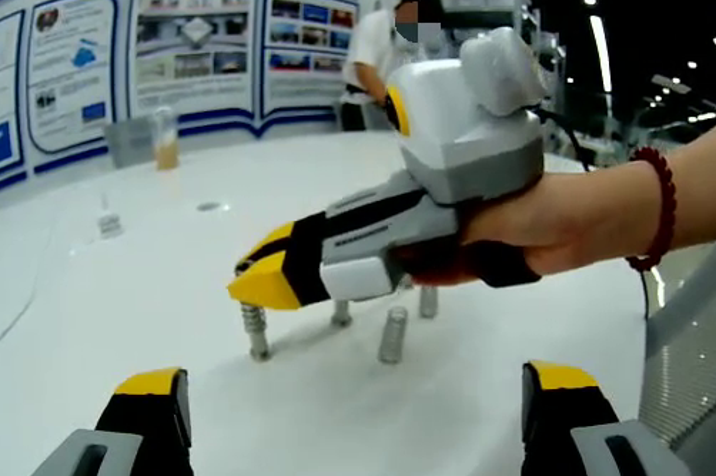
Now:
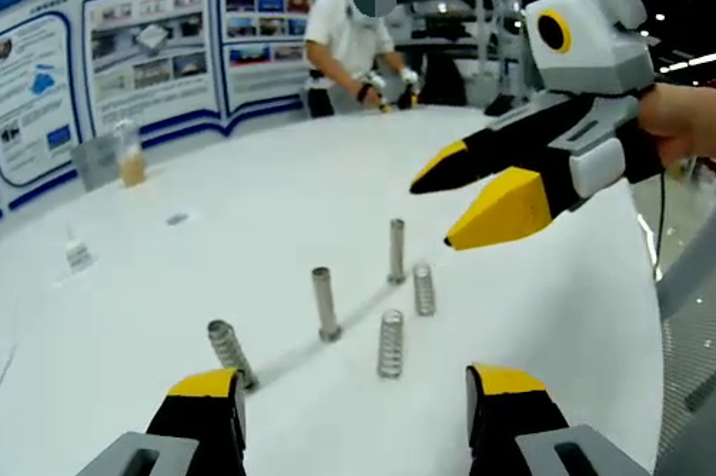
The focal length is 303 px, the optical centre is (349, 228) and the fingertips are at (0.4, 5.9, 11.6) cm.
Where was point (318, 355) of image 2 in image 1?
[328, 337]
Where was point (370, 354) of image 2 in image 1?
[374, 341]
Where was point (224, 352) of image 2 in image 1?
[250, 319]
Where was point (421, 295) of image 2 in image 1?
[426, 300]
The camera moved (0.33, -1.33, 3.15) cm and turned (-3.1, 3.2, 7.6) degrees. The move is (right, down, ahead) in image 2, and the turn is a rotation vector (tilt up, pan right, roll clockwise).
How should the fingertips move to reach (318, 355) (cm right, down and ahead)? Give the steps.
Match in image 1: (328, 337)
Lens distortion: too large to triangulate
Depth by eye ≈ 19.5 cm
Right of the camera ≈ -2.1 cm
Down from the camera ≈ 8.8 cm
Offset = (right, down, depth) − fingertips = (-2.1, 8.8, 19.5) − (0.4, 5.9, 11.6) = (-2.5, 2.9, 7.9) cm
Between the fingers? no
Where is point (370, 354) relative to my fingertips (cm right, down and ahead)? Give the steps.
Match in image 1: (374, 341)
Lens distortion: small
Corrected for the turn = (374, 341) rotated by (3.1, -3.2, -7.6) degrees = (370, 319)
Parallax in y = 319 − 354 = -35 px
Pixels from centre = 319 − 228 = 91 px
Depth = (focal length × move down − pixels from centre × move ahead) / parallax = (303 × (-1.33) − 91 × 3.15) / (-35) = (-402.99 − 286.65) / (-35) = -689.64 / (-35) = 19.7 cm
Right of the camera ≈ 1.4 cm
Down from the camera ≈ 8.8 cm
Offset = (right, down, depth) − fingertips = (1.4, 8.8, 19.7) − (0.4, 5.9, 11.6) = (1.0, 2.9, 8.1) cm
Between the fingers? no
